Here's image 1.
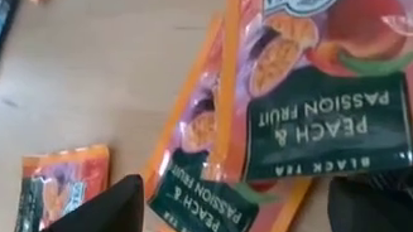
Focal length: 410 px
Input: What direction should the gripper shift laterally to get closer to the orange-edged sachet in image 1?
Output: right
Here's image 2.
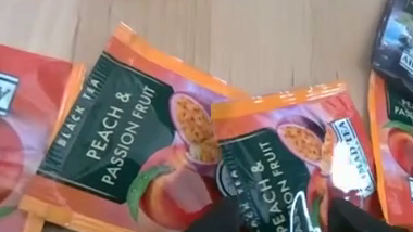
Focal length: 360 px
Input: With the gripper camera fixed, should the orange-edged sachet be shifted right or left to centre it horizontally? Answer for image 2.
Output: left
